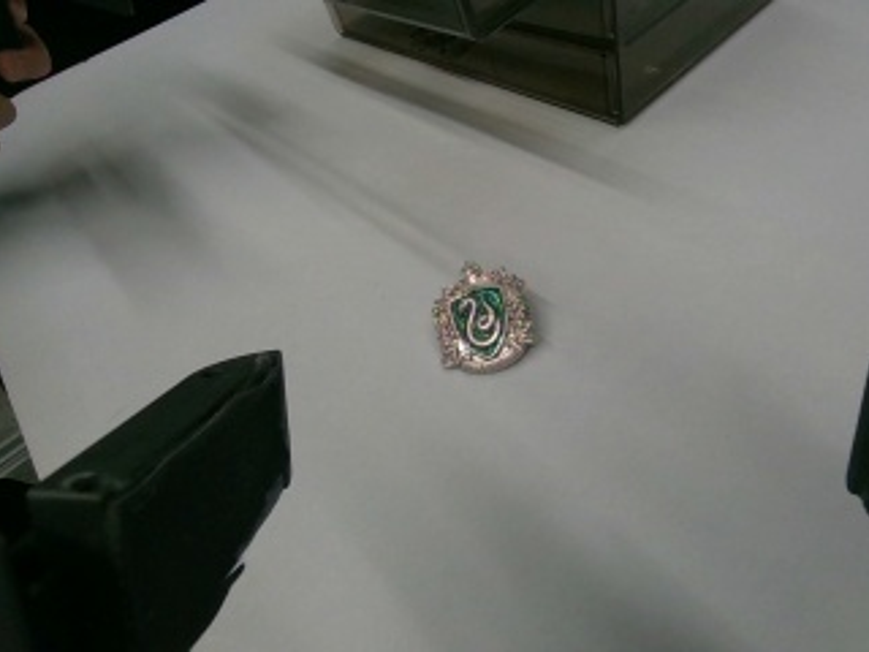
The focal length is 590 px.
the silver crest badge at [482, 316] span across (centimetres) = 3.3
